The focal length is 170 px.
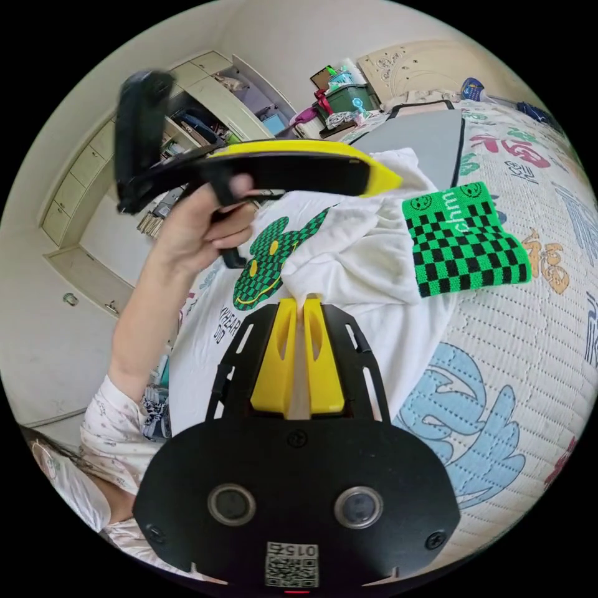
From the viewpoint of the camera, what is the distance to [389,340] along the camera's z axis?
0.167m

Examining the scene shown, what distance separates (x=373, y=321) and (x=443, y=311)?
80 millimetres

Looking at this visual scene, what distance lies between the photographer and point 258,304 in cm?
34.1

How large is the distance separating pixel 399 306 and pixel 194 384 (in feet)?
1.486

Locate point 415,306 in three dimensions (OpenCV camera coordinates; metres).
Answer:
(0.127, 0.003, 0.165)

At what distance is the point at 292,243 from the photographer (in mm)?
406

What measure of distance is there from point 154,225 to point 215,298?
9.726ft

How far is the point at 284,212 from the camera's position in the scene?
0.590 metres

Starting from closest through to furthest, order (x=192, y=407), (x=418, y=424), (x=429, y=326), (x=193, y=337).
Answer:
(x=418, y=424), (x=429, y=326), (x=192, y=407), (x=193, y=337)

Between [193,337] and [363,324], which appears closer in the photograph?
[363,324]

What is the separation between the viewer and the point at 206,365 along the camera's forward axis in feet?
1.188

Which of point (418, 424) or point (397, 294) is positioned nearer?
point (418, 424)

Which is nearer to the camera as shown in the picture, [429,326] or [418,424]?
[418,424]

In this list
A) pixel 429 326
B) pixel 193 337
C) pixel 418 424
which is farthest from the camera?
pixel 193 337

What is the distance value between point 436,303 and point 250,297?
0.343 meters

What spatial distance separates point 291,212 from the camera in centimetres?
54.4

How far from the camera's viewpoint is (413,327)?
159mm

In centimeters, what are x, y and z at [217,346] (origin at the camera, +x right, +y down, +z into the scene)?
(-18.4, 9.8, 36.8)

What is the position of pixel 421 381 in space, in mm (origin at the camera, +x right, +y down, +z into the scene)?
(120, 76, 137)

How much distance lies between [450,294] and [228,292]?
498 millimetres

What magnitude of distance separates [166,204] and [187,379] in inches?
140.23

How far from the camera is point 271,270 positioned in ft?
1.291

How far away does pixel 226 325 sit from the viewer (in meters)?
0.391
